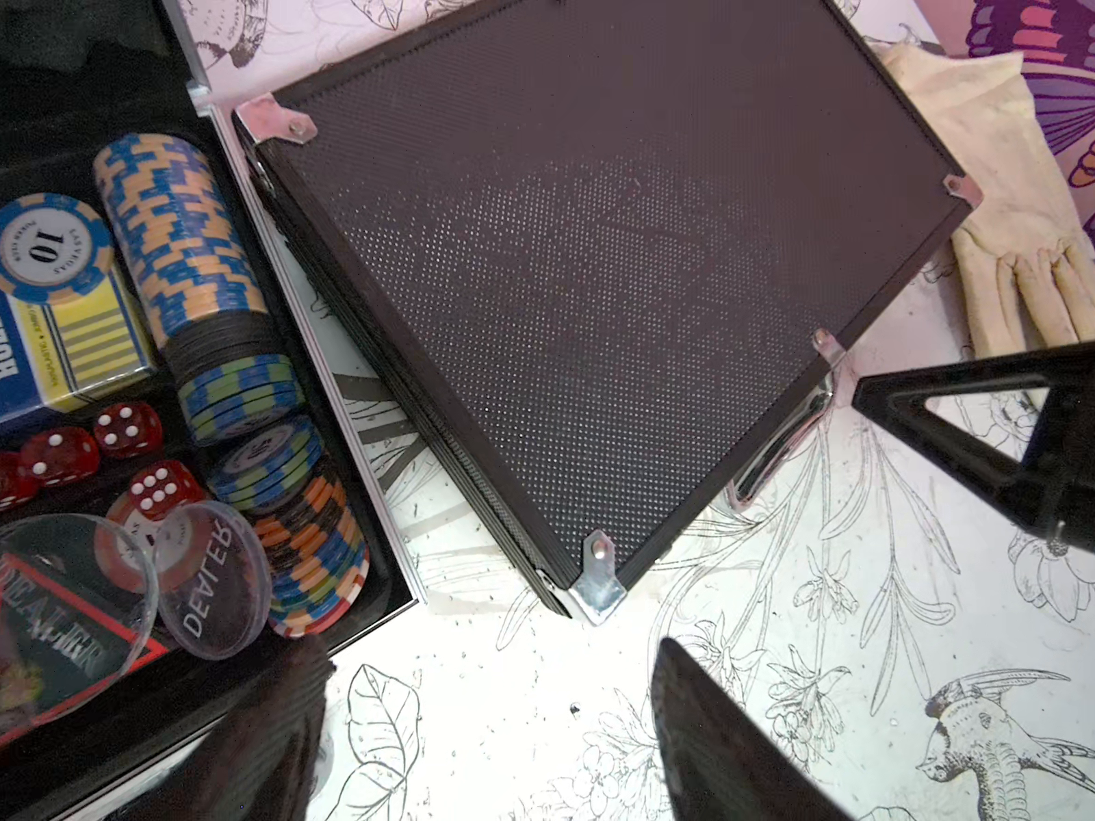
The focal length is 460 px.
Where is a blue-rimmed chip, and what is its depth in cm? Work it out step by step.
Position in the image: (44, 241)
Opposite edges: (32, 194), (60, 303)
Size in the image = √((60 − 32)² + (303 − 194)²) = 113 px
Real size ≈ 3.9 cm
Distance = focal length × real size / size in the image = 460 × 3.9 / 113 = 15.9 cm
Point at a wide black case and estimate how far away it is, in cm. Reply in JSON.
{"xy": [588, 200], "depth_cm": 17.9}
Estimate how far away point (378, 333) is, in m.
0.152
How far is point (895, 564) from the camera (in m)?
0.254
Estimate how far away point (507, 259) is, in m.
0.166
